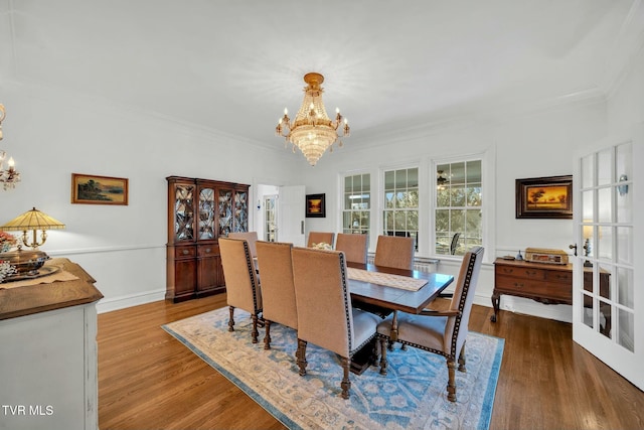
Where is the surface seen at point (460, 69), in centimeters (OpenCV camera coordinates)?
(141, -148, 271)

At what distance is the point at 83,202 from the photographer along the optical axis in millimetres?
3426

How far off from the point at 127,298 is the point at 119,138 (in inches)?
89.2

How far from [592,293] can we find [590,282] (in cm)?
11

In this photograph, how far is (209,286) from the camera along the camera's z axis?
172 inches

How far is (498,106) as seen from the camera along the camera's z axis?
143 inches

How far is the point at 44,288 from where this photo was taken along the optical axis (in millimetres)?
1487

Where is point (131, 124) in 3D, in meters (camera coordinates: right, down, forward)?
(-2.75, -1.30, 3.83)

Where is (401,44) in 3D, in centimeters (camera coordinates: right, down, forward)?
(69, -148, 231)

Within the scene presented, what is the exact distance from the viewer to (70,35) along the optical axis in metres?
2.26

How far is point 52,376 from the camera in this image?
123 centimetres

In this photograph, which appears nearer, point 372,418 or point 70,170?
point 372,418

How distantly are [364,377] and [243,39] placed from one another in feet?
9.86

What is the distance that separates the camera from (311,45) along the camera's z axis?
232 cm

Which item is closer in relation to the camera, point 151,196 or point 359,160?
point 151,196

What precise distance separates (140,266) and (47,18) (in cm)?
302

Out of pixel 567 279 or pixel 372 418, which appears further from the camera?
pixel 567 279

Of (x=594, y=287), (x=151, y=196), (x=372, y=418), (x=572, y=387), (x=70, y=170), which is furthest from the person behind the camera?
(x=151, y=196)

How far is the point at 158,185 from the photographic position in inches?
162

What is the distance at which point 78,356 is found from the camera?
129 centimetres

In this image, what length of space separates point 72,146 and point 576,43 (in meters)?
5.50

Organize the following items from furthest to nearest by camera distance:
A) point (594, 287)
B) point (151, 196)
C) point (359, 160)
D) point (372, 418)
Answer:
point (359, 160)
point (151, 196)
point (594, 287)
point (372, 418)

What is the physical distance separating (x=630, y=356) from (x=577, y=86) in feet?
9.18
